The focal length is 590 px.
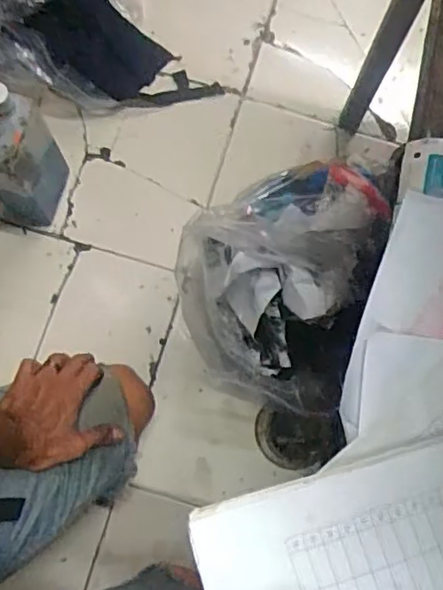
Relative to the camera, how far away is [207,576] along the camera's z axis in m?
0.333

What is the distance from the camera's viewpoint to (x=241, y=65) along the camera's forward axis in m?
0.940

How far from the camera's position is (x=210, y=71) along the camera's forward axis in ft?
3.015

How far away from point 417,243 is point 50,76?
622 millimetres

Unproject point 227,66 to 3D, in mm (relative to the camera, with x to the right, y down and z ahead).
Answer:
(10, -356, 927)

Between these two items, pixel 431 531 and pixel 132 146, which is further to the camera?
pixel 132 146

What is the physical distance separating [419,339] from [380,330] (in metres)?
0.024

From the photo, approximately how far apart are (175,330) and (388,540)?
0.535 metres

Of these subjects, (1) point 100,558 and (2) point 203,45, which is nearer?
(1) point 100,558

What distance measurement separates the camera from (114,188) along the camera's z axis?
0.875 meters

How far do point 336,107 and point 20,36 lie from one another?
18.20 inches

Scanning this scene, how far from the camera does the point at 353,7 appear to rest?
40.55 inches

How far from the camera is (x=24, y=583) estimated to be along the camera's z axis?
2.447 ft

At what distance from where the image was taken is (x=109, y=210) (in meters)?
0.867

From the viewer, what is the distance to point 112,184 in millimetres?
875

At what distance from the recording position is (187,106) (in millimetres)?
901

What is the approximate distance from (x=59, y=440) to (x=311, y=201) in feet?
1.256

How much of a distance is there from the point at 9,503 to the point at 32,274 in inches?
14.48

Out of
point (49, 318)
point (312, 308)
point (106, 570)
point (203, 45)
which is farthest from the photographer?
point (203, 45)

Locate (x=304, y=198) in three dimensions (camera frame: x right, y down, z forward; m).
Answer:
(0.097, -0.113, 0.692)

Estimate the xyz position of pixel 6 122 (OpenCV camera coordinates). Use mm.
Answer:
(-244, -196, 676)

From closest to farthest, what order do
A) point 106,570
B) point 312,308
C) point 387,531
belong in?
point 387,531 < point 312,308 < point 106,570

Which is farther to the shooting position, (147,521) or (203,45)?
(203,45)
